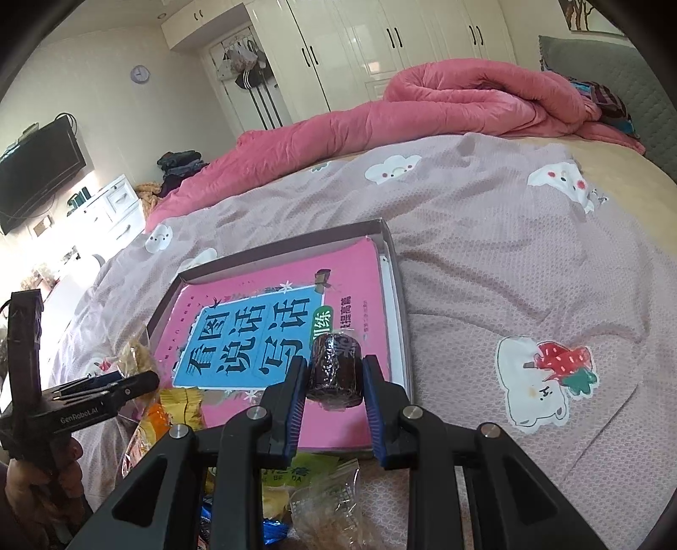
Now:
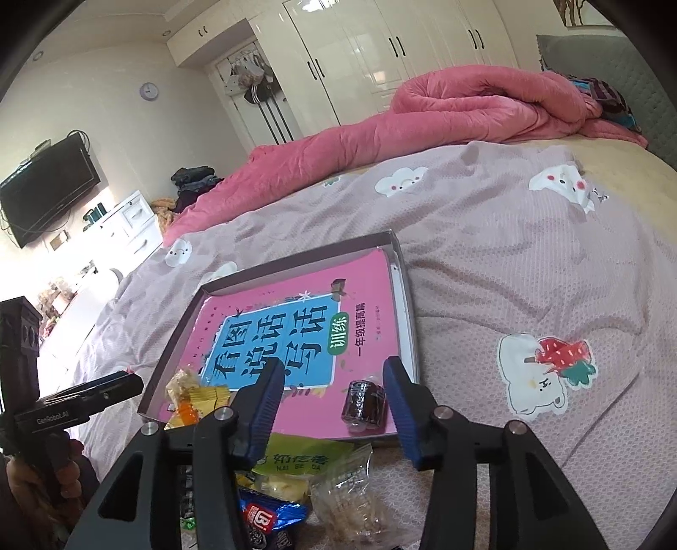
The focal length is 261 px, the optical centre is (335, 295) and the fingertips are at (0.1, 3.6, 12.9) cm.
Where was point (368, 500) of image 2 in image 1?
[355, 522]
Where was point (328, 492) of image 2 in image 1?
[311, 510]
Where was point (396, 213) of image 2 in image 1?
[387, 201]
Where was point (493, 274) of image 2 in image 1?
[492, 271]
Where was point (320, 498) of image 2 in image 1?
[301, 516]
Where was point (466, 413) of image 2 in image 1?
[459, 422]
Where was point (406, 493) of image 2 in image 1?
[396, 508]
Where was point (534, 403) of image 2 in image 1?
[535, 414]
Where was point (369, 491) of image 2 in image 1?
[356, 512]
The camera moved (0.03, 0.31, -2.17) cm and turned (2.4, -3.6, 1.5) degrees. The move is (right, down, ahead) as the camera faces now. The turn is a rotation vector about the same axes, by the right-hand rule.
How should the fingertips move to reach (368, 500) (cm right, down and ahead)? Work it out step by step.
In image 1: (355, 522)
Lens distortion: too large to triangulate
Depth by eye ≈ 10.8 cm
Right of the camera ≈ 1.8 cm
Down from the camera ≈ 11.1 cm
From the fingertips = (right, down, depth) - fingertips = (1.8, 11.1, 10.8) - (0.1, 3.6, 12.9) = (1.7, 7.5, -2.1) cm
Is that point where the fingertips would close? no
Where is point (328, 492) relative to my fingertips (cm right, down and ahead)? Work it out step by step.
In image 1: (311, 510)
Lens distortion: too large to triangulate
Depth by eye ≈ 11.7 cm
Right of the camera ≈ -0.4 cm
Down from the camera ≈ 11.2 cm
From the fingertips = (right, down, depth) - fingertips = (-0.4, 11.2, 11.7) - (0.1, 3.6, 12.9) = (-0.5, 7.6, -1.2) cm
Is that point where the fingertips would close? no
